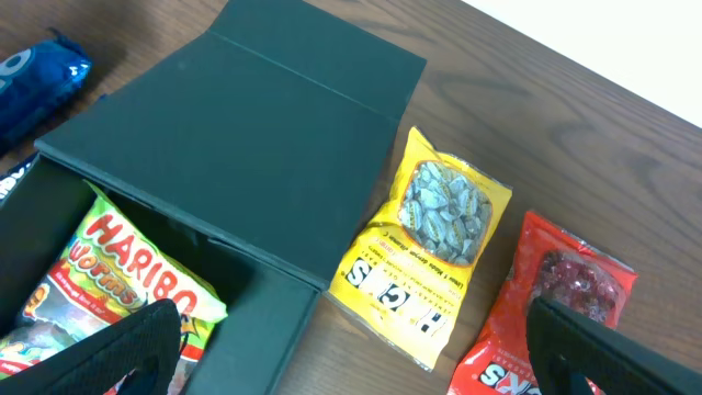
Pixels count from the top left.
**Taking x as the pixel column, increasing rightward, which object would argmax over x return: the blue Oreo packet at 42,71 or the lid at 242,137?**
the lid

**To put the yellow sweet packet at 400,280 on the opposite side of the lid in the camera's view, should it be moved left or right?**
left

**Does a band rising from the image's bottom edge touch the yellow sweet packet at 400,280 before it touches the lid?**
yes

